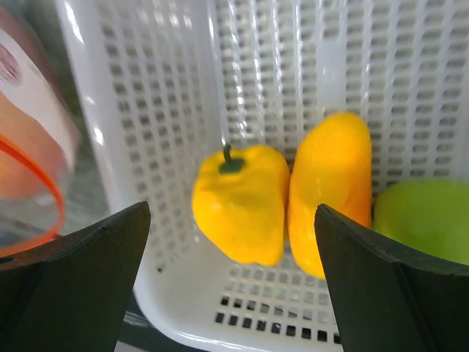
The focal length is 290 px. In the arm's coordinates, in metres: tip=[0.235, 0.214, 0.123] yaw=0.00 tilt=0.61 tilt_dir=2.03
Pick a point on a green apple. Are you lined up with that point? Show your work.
Green apple: pixel (422, 214)
Where the gripper would land, going straight down: (252, 182)
Offset right in the picture ≈ 0.101 m
Offset up in the picture ≈ -0.009 m
Picture right, in the arm's axes = (cos(yaw), sin(yaw)) = (cos(0.00), sin(0.00)) = (1.000, 0.000)
Picture up, in the arm's axes = (-sin(yaw), cos(yaw)) = (0.000, 1.000)
Move = offset right × picture right + offset up × picture up = 0.101 × (1.000, 0.000) + (-0.009) × (0.000, 1.000) = (0.101, -0.009) m
New position = tip + move = (0.235, 0.214) + (0.101, -0.009) = (0.336, 0.205) m
Length of the move = √(0.101² + (-0.009)²) = 0.101 m
Lined up (within 0.02 m)? 0.101 ≥ 0.02, so no
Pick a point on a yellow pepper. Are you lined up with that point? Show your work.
Yellow pepper: pixel (239, 194)
Where the gripper would land, going straight down: (252, 182)
Offset right in the picture ≈ -0.006 m
Offset up in the picture ≈ -0.008 m
Picture right, in the arm's axes = (cos(yaw), sin(yaw)) = (cos(0.00), sin(0.00)) = (1.000, 0.000)
Picture up, in the arm's axes = (-sin(yaw), cos(yaw)) = (0.000, 1.000)
Move = offset right × picture right + offset up × picture up = -0.006 × (1.000, 0.000) + (-0.008) × (0.000, 1.000) = (-0.006, -0.008) m
New position = tip + move = (0.235, 0.214) + (-0.006, -0.008) = (0.229, 0.206) m
Length of the move = √((-0.006)² + (-0.008)²) = 0.010 m
Lined up (within 0.02 m)? 0.010 < 0.02, so yes
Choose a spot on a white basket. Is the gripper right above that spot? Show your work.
White basket: pixel (178, 77)
Where the gripper would land, going straight down: (252, 182)
Offset right in the picture ≈ -0.061 m
Offset up in the picture ≈ 0.064 m
Picture right, in the arm's axes = (cos(yaw), sin(yaw)) = (cos(0.00), sin(0.00)) = (1.000, 0.000)
Picture up, in the arm's axes = (-sin(yaw), cos(yaw)) = (0.000, 1.000)
Move = offset right × picture right + offset up × picture up = -0.061 × (1.000, 0.000) + 0.064 × (0.000, 1.000) = (-0.061, 0.064) m
New position = tip + move = (0.235, 0.214) + (-0.061, 0.064) = (0.174, 0.278) m
Length of the move = √((-0.061)² + 0.064²) = 0.088 m
Lined up (within 0.02 m)? 0.088 ≥ 0.02, so no
